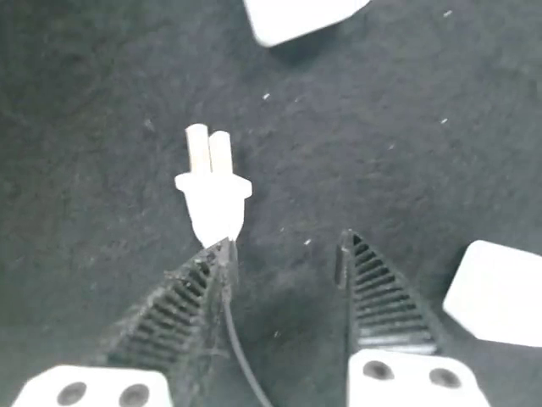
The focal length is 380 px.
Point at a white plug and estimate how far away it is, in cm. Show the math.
Location: (217, 192)
Endpoints: (190, 126), (235, 239)
Size in the image = sqrt((235 - 190)^2 + (239 - 126)^2) = 122 px
Real size: about 3.9 cm
Depth = focal length * real size / size in the image = 380 * 3.9 / 122 = 12.1 cm
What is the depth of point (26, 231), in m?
0.122
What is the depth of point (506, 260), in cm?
14.2
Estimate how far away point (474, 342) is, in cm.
15.9
